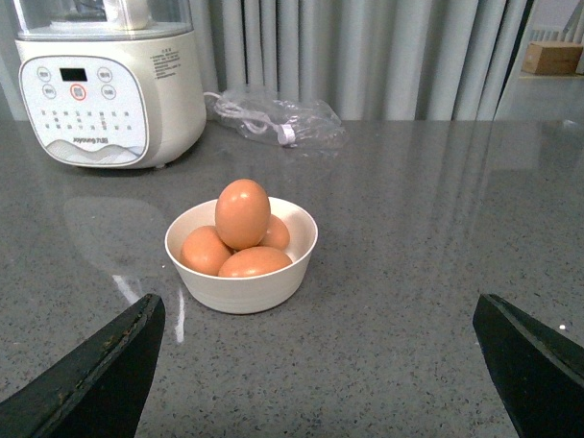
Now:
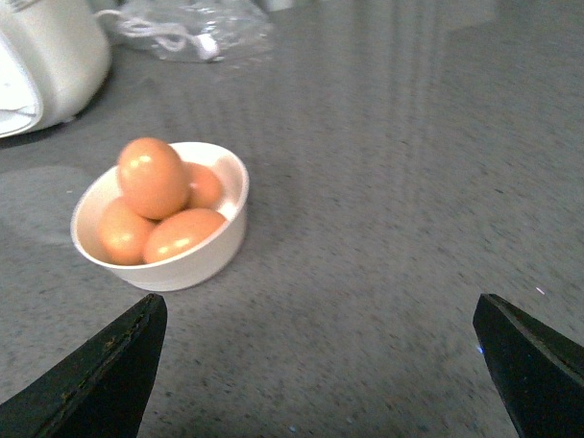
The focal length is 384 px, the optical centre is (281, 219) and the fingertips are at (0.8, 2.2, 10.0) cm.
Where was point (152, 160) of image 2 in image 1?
[249, 199]
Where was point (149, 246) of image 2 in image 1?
[224, 265]
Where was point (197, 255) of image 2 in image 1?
[261, 284]
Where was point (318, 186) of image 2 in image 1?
[370, 258]
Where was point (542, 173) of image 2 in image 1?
[578, 288]
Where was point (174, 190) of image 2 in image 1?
[257, 228]
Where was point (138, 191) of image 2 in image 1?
[229, 221]
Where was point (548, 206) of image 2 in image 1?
[583, 315]
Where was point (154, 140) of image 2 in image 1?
[255, 184]
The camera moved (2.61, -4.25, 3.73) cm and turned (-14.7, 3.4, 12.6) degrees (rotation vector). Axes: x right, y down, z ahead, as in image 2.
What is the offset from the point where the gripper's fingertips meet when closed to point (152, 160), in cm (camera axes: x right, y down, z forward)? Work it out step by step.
Same point in image 1: (249, 199)
Lens distortion: small
Corrected for the turn = (249, 199) rotated by (14.7, -3.4, -12.6) degrees = (209, 108)
Parallax in x = 209 - 152 = 57 px
Pixels from centre = 209 - 281 = -72 px
Depth = (focal length × move right - pixels from centre × move ahead) / parallax = (384 × 2.61 - (-72) × 3.73) / 57 = (1002.24 - (-268.56)) / 57 = 1270.8 / 57 = 22.3 cm
Right of the camera = (x - centre x) × depth / focal length = (152 - 281) × 22.3 / 384 = -7.5 cm
Down from the camera = (y - centre y) × depth / focal length = (160 - 219) × 22.3 / 384 = -3.4 cm
From the fingertips = (right, down, depth) - fingertips = (-7.5, -3.4, 22.3) - (0.8, 2.2, 10.0) = (-8.3, -5.6, 12.3) cm
Would closing now pinch that exact spot? no
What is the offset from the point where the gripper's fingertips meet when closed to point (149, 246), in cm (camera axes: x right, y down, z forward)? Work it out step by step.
Same point in image 1: (224, 265)
Lens distortion: small
Corrected for the turn = (224, 265) rotated by (14.7, -3.4, -12.6) degrees = (201, 181)
Parallax in y = 181 - 246 = -65 px
Pixels from centre = 181 - 219 = -38 px
Depth = (focal length × move down - pixels from centre × move ahead) / parallax = (384 × (-4.25) - (-38) × 3.73) / (-65) = (-1632 - (-141.74)) / (-65) = -1490.26 / (-65) = 22.9 cm
Right of the camera = (x - centre x) × depth / focal length = (149 - 281) × 22.9 / 384 = -7.9 cm
Down from the camera = (y - centre y) × depth / focal length = (246 - 219) × 22.9 / 384 = 1.6 cm
From the fingertips = (right, down, depth) - fingertips = (-7.9, 1.6, 22.9) - (0.8, 2.2, 10.0) = (-8.7, -0.6, 12.9) cm
Would closing now pinch that exact spot? no
